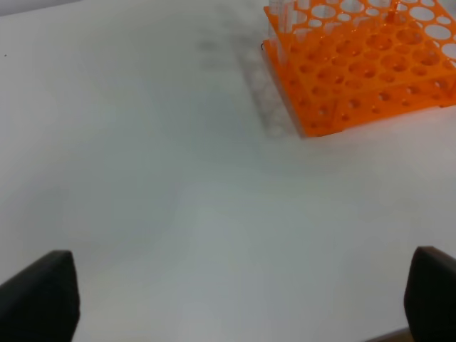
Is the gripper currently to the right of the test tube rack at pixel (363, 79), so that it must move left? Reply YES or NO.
NO
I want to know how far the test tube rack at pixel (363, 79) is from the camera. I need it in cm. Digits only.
40.9
